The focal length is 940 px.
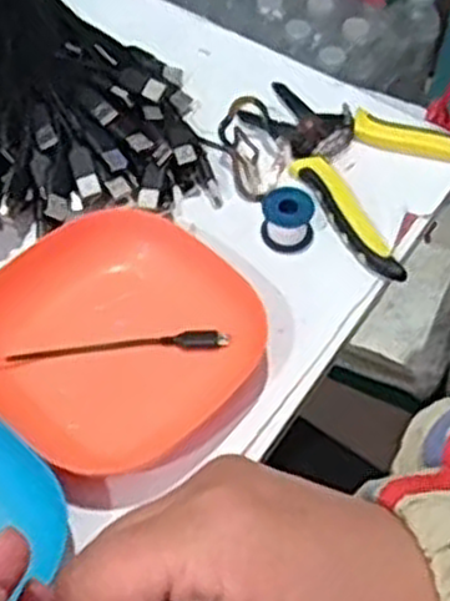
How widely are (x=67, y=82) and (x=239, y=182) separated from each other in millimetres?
123

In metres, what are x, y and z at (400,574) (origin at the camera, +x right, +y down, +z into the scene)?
(0.049, 0.075, 0.269)

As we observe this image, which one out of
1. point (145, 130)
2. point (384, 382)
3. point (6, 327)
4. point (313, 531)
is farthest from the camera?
point (384, 382)

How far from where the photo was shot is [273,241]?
0.549 metres

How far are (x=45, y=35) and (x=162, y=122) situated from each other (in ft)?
0.360

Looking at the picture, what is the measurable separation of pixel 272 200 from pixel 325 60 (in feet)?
1.938

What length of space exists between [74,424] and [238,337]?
0.313ft

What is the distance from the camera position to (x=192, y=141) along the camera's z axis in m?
0.583

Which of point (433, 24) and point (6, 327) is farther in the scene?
point (433, 24)

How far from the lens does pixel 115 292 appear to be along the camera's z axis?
51.5 cm

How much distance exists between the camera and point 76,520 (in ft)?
1.491

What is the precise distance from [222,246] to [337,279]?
0.227 ft

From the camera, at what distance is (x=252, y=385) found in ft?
1.627

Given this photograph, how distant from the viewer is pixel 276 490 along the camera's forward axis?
10.76 inches

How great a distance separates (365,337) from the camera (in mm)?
1104

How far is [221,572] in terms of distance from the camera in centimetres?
25.7

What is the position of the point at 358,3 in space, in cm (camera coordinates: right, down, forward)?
(15.9, -35.4, 109.2)

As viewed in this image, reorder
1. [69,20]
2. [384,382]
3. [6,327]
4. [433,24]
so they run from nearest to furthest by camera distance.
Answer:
1. [6,327]
2. [69,20]
3. [384,382]
4. [433,24]

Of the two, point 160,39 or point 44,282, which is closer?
point 44,282

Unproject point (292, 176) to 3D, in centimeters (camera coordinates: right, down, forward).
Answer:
(4.1, -7.6, 57.2)

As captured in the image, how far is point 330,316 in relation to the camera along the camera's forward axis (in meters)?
0.523

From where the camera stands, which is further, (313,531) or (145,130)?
(145,130)

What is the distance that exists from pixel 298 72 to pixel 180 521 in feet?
1.402
